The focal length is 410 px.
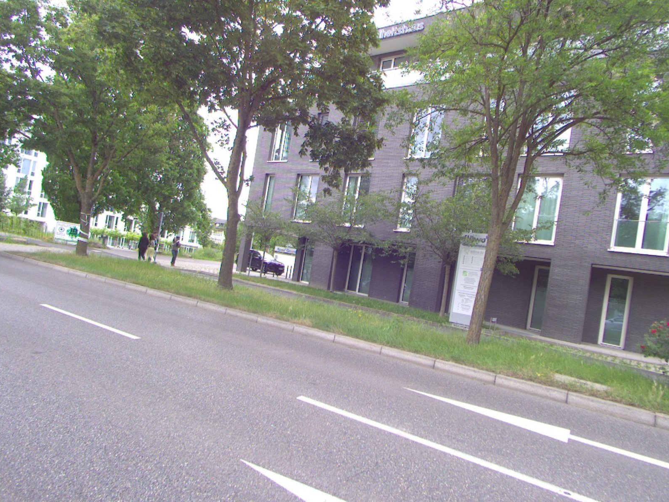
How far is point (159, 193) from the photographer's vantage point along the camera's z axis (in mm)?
34282

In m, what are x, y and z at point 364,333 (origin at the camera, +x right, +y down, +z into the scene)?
(0.60, 1.57, 8.15)

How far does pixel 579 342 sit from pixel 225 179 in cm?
1349

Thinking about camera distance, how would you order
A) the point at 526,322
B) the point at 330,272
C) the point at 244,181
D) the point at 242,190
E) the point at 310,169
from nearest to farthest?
the point at 244,181, the point at 242,190, the point at 526,322, the point at 330,272, the point at 310,169

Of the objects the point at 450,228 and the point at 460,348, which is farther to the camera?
the point at 450,228

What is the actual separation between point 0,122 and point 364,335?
1758 cm

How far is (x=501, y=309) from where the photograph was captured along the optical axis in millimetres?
17957

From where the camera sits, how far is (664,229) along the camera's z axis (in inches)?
548

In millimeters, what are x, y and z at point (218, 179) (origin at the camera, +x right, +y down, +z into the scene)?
(-3419, -2016, 12250)

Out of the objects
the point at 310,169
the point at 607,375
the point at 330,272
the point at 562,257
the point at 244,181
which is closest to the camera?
the point at 607,375

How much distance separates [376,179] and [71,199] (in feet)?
76.6

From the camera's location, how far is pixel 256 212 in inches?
834

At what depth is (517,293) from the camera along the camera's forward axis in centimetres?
1762

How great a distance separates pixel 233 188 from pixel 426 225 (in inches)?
284

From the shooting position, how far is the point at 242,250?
87.0 feet

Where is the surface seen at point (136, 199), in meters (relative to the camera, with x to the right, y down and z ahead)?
(-16.28, -4.07, 34.57)

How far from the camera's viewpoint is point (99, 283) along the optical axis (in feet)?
39.9

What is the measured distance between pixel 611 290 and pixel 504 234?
10.4 metres

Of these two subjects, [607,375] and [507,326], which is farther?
[507,326]

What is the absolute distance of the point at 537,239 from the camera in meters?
13.8

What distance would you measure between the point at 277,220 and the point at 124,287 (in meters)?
10.3

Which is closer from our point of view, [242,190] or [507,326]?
[242,190]

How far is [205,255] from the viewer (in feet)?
132
